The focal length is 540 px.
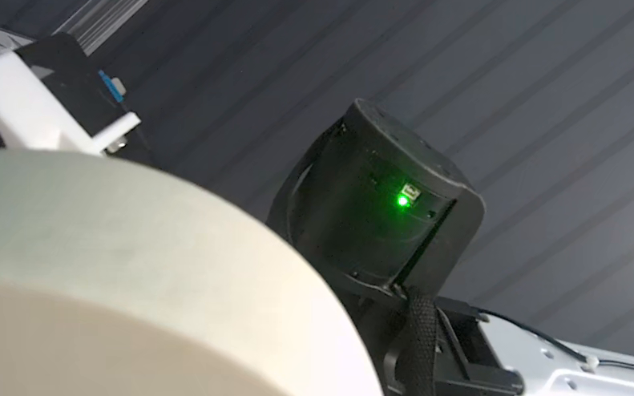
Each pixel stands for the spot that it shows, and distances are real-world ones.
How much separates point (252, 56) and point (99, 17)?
0.250 m

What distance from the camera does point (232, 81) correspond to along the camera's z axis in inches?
32.10

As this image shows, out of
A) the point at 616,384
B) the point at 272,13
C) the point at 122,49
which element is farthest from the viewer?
the point at 122,49

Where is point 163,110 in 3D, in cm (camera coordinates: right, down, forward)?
(-23.8, -12.9, 85.1)

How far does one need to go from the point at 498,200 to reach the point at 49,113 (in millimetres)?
650

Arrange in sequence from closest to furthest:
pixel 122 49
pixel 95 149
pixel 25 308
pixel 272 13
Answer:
1. pixel 25 308
2. pixel 95 149
3. pixel 272 13
4. pixel 122 49

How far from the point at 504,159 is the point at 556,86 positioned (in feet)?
0.363

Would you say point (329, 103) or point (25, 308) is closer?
point (25, 308)

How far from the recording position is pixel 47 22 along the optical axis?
80.0 centimetres

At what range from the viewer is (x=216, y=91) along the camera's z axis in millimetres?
824

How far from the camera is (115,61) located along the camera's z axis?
2.844 feet

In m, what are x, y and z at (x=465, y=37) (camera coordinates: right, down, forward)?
(0.203, -0.204, 0.722)

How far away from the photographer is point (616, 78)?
0.674 meters

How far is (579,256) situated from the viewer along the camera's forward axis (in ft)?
2.291

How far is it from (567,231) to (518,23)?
10.42 inches

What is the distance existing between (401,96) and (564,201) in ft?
0.830

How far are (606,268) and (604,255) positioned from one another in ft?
0.055

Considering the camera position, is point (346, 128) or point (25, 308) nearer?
point (25, 308)

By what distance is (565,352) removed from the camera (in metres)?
0.300

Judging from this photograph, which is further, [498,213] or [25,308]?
[498,213]

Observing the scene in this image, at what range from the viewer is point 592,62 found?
680 mm

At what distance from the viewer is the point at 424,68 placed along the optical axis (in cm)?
73.9

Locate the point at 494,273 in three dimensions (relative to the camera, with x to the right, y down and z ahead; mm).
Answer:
(246, 97, 733)
